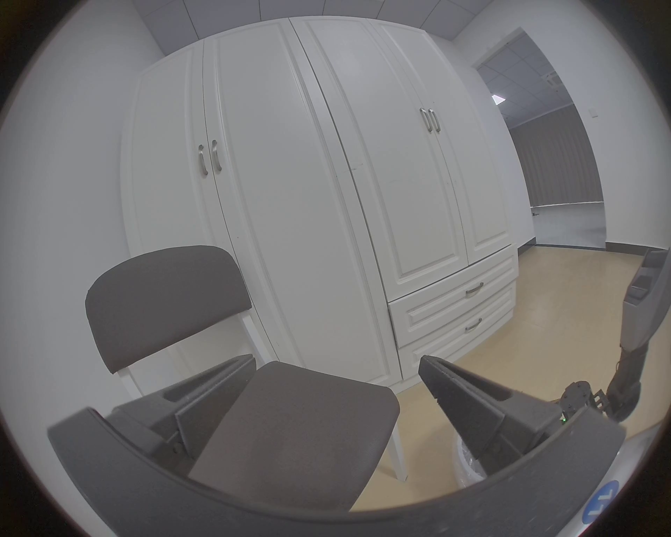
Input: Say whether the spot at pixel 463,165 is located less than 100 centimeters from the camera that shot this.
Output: Yes.
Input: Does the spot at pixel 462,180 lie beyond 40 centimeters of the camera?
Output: Yes.
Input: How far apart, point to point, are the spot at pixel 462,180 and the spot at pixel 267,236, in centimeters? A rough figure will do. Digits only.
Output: 76
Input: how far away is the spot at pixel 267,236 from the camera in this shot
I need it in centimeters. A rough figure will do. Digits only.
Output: 49
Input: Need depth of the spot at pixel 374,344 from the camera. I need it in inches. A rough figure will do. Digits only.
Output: 23
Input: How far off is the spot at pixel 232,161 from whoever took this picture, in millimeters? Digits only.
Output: 442
